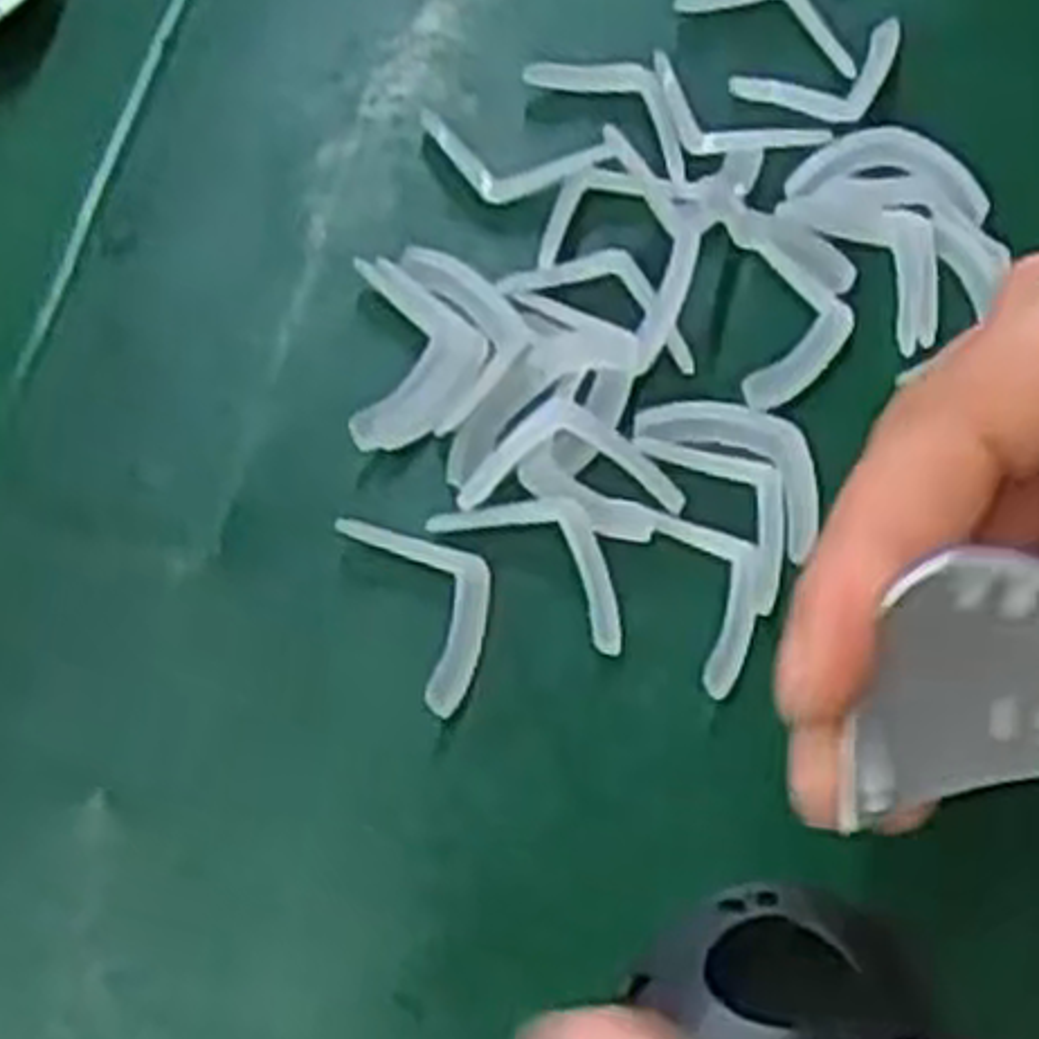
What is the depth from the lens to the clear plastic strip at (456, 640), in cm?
34.4
